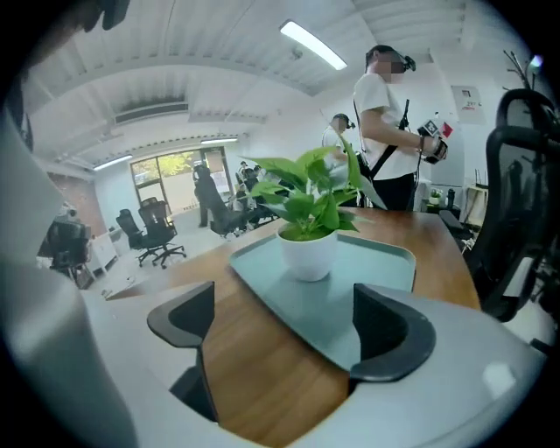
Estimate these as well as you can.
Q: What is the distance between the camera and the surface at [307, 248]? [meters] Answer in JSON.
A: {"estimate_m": 0.17}
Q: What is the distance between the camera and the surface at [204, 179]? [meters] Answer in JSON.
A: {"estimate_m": 1.31}
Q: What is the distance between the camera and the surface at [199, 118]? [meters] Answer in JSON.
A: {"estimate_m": 2.49}
